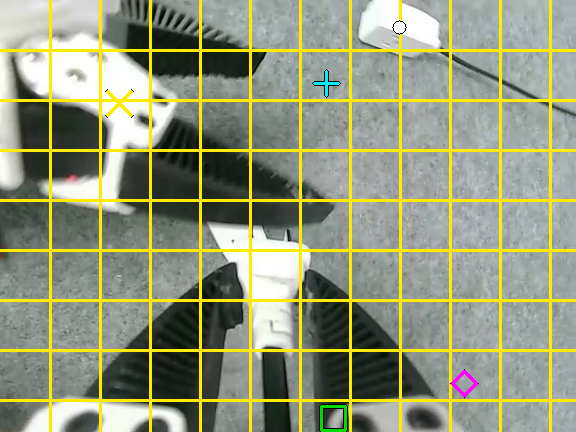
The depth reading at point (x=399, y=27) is 28cm.
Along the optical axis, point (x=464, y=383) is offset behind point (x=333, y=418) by 26cm.
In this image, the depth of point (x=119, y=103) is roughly 11cm.
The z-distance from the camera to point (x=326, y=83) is 30cm.
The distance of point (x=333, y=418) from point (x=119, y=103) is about 9cm.
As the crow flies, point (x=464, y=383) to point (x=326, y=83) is 27cm.
